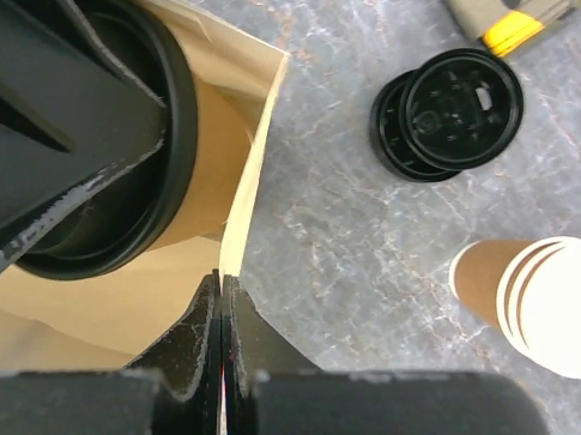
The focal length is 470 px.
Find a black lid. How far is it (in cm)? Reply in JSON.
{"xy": [464, 100], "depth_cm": 36.4}
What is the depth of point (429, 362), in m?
0.416
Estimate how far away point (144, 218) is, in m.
0.127
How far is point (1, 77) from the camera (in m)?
0.080
